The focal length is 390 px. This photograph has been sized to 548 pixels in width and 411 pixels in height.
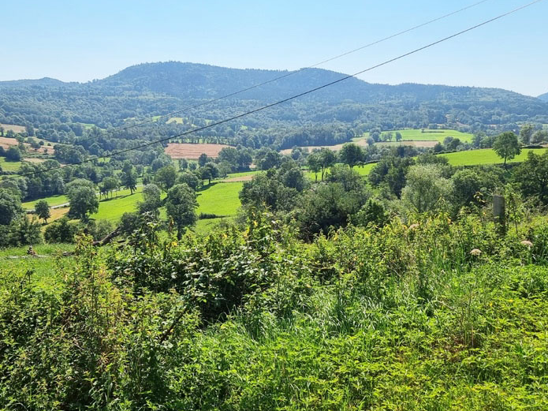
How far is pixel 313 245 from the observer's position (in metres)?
8.46

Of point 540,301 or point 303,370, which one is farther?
point 540,301

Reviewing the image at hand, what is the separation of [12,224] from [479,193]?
207ft

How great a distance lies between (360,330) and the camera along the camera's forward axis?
4.69m

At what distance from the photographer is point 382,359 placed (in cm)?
423

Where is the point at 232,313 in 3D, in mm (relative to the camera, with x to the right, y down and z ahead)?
(-645, 1684, 6147)

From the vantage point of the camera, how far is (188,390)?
157 inches

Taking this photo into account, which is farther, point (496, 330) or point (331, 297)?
point (331, 297)

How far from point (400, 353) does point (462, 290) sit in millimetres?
1885

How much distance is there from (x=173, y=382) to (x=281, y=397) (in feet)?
3.51

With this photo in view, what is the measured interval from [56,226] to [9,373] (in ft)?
179

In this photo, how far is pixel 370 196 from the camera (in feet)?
231

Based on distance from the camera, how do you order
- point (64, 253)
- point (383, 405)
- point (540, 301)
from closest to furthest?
point (383, 405) → point (540, 301) → point (64, 253)

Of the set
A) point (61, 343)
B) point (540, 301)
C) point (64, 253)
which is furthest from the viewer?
point (64, 253)

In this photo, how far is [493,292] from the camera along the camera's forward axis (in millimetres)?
5525

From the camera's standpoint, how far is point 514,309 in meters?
5.08

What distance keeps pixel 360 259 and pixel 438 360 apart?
106 inches

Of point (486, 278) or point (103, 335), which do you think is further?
point (486, 278)

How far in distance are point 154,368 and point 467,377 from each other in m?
3.09

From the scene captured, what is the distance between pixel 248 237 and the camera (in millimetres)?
7172

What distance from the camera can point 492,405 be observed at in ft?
11.2

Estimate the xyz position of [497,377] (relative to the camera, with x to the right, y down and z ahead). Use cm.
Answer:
(225, 174, 405)

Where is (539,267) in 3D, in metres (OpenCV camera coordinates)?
(4.46, 1.03, 6.74)
